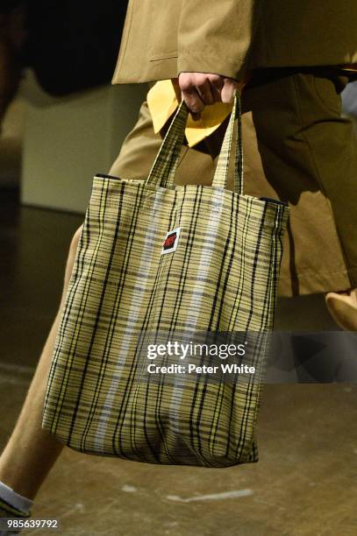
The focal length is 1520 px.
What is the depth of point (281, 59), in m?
2.644
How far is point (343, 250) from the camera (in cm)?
276.7
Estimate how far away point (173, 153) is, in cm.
258.4
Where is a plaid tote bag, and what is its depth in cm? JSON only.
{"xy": [166, 303], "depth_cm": 247.5}
